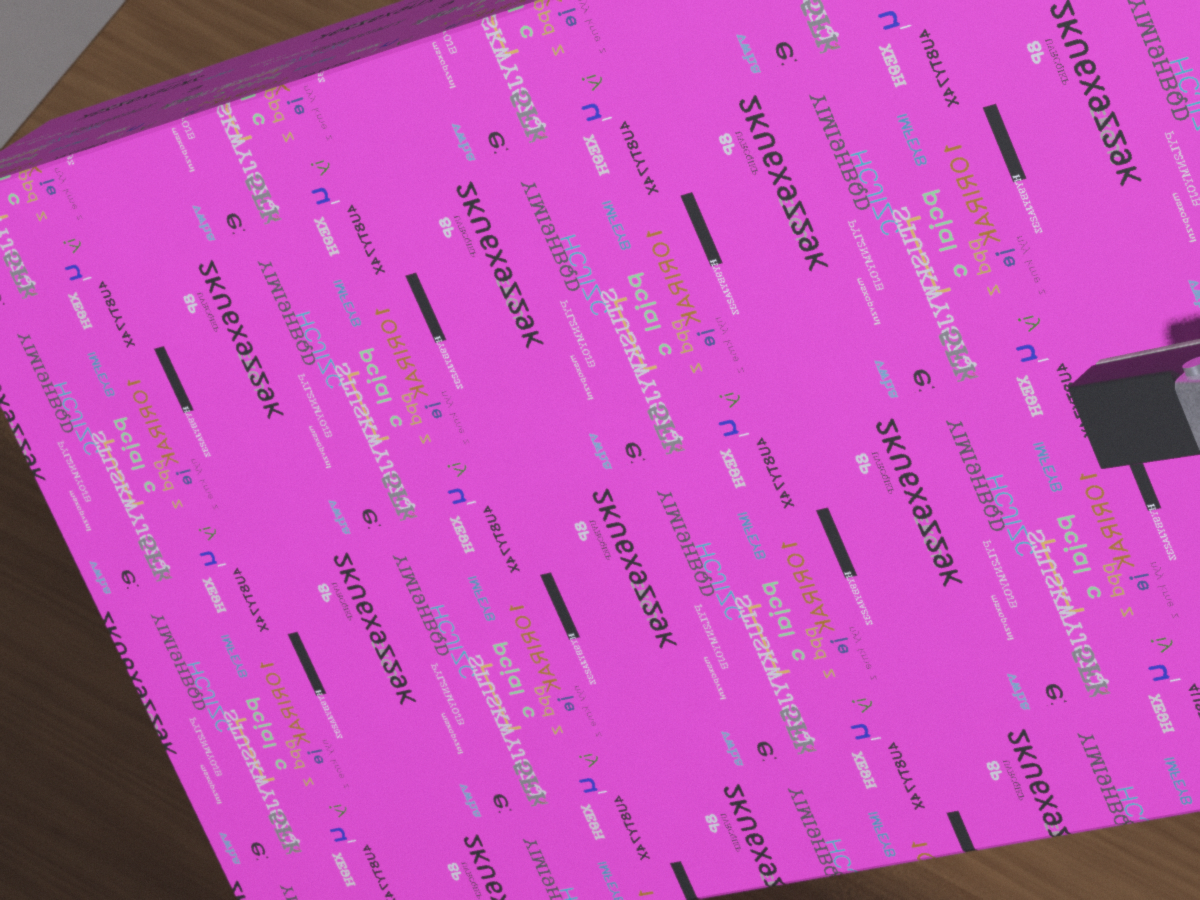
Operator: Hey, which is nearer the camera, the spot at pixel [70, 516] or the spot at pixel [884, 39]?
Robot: the spot at pixel [884, 39]
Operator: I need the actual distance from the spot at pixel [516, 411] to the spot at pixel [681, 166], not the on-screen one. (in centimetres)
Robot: 6.9 centimeters
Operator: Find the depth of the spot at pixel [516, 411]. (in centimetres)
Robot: 83.7 centimeters
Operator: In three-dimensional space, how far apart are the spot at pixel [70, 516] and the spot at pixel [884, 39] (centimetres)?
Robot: 23.2 centimeters
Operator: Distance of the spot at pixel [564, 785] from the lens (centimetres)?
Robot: 87.2 centimeters
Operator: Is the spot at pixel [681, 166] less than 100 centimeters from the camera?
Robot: yes
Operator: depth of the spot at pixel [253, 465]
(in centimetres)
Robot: 87.4 centimeters
